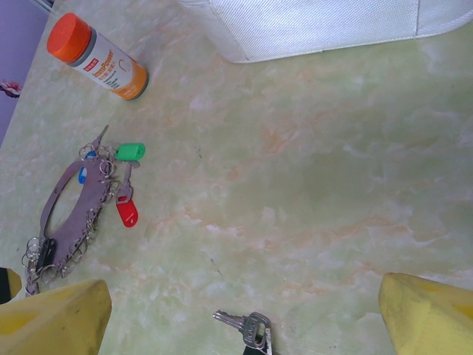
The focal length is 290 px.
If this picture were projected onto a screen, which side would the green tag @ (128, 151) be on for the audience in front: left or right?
left
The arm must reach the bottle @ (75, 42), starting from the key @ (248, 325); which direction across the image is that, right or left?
left
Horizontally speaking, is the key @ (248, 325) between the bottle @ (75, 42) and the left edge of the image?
no
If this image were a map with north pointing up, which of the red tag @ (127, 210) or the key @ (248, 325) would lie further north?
the red tag
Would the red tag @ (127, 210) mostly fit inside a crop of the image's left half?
yes
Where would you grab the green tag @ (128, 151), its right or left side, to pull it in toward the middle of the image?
right
